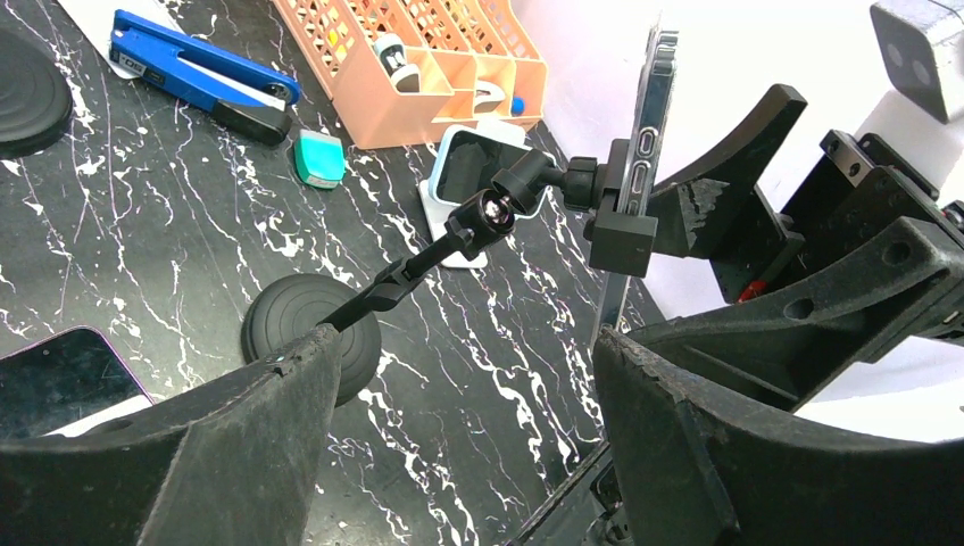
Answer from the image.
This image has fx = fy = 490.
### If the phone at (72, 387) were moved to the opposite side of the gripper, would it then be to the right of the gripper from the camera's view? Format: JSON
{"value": "yes"}

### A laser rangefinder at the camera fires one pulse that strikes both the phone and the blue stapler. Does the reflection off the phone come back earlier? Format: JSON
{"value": "yes"}

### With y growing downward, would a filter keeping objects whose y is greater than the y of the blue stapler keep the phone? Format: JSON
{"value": "yes"}

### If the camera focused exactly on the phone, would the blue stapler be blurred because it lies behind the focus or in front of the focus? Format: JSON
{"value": "behind the focus"}

